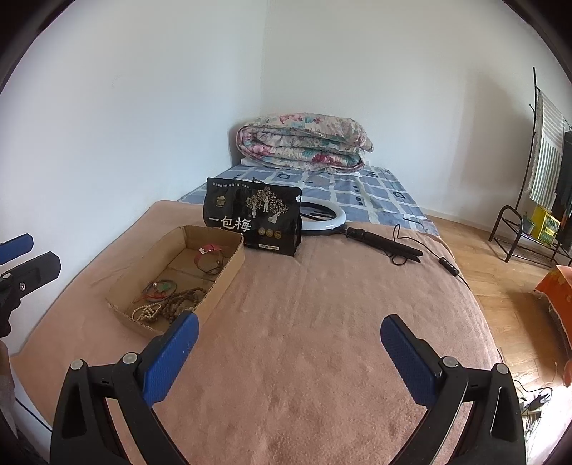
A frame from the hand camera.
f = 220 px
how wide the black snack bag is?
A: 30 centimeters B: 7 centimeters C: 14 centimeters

C

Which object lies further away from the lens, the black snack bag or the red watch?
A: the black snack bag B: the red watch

A

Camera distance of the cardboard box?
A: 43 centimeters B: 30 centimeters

A

